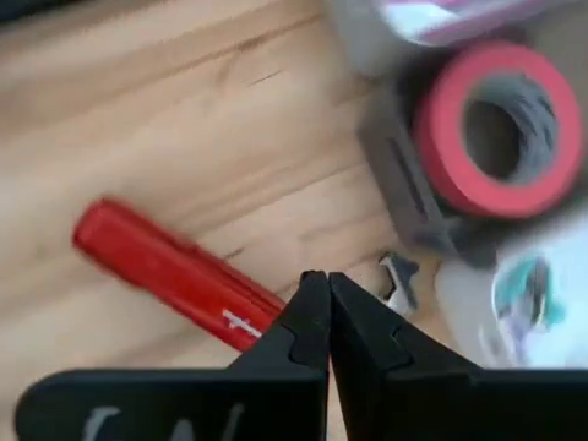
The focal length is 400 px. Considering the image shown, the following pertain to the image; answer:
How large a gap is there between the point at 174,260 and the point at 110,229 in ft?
0.133

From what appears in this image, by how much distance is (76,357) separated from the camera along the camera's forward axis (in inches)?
10.41

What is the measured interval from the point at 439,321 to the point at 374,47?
0.701 feet

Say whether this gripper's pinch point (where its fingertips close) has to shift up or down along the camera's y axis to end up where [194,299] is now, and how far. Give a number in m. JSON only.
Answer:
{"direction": "down", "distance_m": 0.025}

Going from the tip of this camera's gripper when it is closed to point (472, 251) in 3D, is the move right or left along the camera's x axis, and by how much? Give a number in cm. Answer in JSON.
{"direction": "right", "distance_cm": 11.5}

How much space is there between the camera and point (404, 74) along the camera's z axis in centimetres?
28.6

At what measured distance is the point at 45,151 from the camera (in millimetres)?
263

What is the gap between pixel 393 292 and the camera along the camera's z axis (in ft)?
0.971

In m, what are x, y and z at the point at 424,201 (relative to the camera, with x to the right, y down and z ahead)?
(0.080, -0.012, 0.243)

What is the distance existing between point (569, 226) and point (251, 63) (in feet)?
0.802

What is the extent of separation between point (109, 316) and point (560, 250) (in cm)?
36.2

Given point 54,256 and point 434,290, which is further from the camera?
point 434,290

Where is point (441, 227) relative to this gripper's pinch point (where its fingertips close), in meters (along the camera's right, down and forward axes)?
(0.080, -0.016, 0.132)

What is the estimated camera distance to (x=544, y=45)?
1.058ft

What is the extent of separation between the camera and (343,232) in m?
0.303

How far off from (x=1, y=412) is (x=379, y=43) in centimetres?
34.4

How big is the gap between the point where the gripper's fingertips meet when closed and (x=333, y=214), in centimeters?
19.6

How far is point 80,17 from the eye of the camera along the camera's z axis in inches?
10.58

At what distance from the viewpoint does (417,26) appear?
230mm

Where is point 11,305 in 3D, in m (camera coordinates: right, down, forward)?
(-0.186, 0.056, 0.257)

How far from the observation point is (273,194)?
293mm

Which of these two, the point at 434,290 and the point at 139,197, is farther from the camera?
the point at 434,290

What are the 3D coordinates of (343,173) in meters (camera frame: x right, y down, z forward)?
(0.038, -0.036, 0.305)

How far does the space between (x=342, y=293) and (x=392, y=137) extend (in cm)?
18.9
